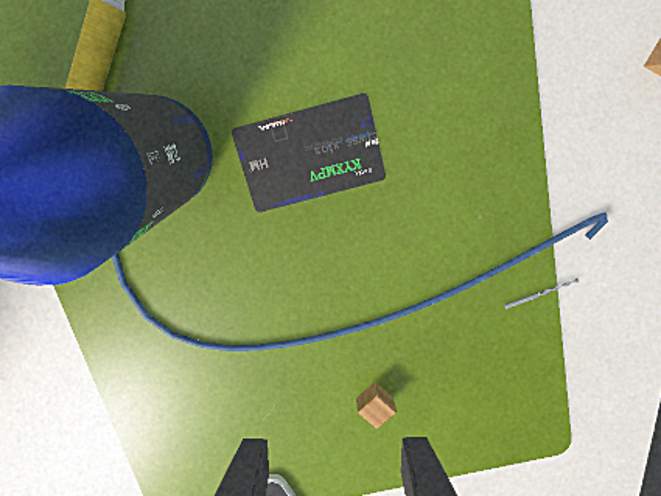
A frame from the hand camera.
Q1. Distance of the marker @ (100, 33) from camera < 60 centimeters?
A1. yes

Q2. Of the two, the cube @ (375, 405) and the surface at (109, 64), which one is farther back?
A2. cube @ (375, 405)

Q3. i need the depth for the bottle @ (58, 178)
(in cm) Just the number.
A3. 14.7

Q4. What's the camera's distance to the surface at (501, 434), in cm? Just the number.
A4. 36.9

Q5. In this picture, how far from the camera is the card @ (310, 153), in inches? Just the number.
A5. 12.1

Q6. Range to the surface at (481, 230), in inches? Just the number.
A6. 12.8

